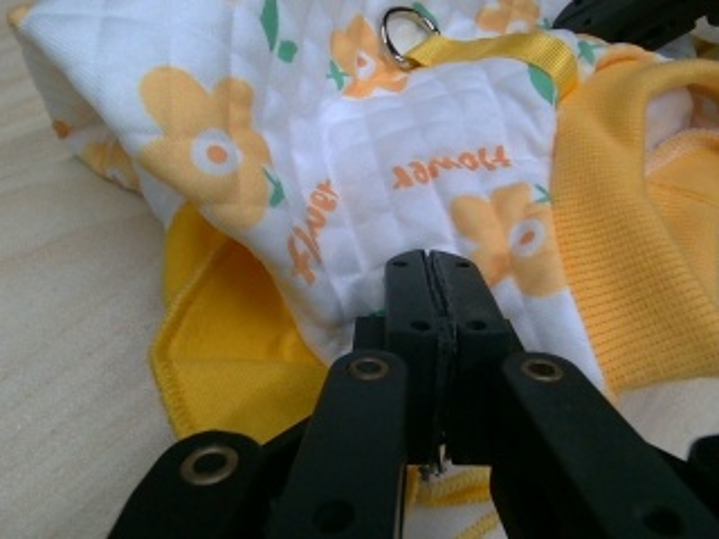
- foreground pick, the white quilted cloth located at (360, 158) vs the point at (90, 46): The point at (90, 46).
- depth reading for the point at (151, 284): 12 cm.
- point-to-point distance the white quilted cloth located at (360, 158)–the yellow collar located at (639, 214): 6 cm.
- real distance the point at (23, 439) to the point at (493, 284): 10 cm.
- estimated depth of the yellow collar located at (639, 214): 11 cm.
- measured distance the point at (421, 452) to the point at (90, 46): 8 cm.
- the point at (529, 277) distance from viewpoint: 9 cm.
